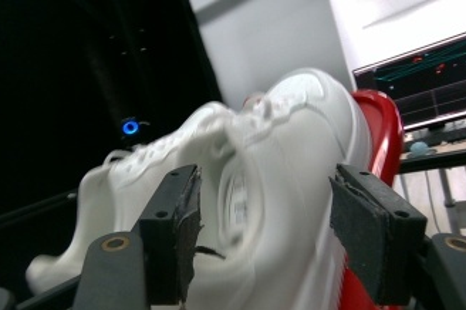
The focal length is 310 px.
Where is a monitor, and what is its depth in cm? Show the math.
Pixel: (449, 81)
Edge pixels: (428, 45), (453, 119)
Size in the image = √((453 − 428)² + (119 − 45)²) = 78 px
True size ≈ 35.5 cm
Distance = focal length × true size / size in the image = 310 × 35.5 / 78 = 141.1 cm
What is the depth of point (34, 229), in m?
1.09
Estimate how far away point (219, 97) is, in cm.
184.4
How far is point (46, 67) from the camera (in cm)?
125.6
